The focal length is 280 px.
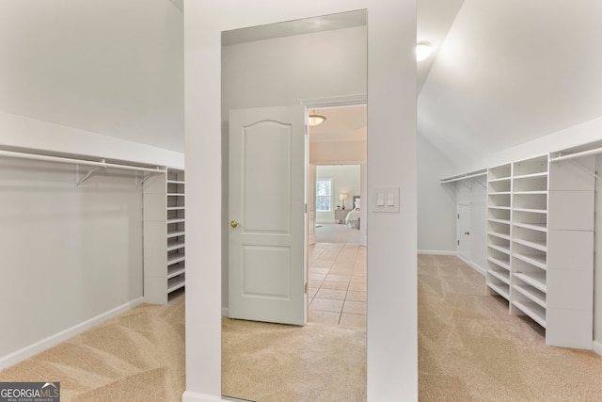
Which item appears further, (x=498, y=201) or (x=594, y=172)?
(x=498, y=201)

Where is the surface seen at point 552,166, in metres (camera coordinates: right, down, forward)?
(1.96, -0.27, 2.21)

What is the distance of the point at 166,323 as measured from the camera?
2346 mm

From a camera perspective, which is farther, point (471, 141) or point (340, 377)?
point (471, 141)

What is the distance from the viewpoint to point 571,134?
2.14 m

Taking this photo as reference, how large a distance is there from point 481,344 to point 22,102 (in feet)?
12.0

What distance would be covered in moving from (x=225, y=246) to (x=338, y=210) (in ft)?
2.13

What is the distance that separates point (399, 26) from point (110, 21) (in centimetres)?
162

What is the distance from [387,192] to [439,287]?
2823 millimetres

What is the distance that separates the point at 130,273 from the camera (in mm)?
2477

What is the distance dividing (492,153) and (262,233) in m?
3.39

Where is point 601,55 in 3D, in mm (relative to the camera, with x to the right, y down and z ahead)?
(1620, -786, 1531)

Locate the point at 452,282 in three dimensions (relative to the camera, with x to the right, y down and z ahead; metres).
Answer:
(1.95, 1.05, 3.65)

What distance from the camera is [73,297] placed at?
2.35m

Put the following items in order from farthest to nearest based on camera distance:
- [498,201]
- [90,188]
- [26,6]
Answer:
[498,201], [90,188], [26,6]

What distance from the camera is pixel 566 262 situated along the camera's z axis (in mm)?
2168

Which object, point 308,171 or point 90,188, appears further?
point 90,188

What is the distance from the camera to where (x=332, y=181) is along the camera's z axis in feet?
5.00

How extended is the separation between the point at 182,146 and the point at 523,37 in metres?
2.38

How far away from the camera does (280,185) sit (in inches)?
59.8

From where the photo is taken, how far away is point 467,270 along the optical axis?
13.4 feet

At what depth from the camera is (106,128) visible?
2.30 meters

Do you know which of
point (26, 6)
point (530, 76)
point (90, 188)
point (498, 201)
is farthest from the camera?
point (498, 201)
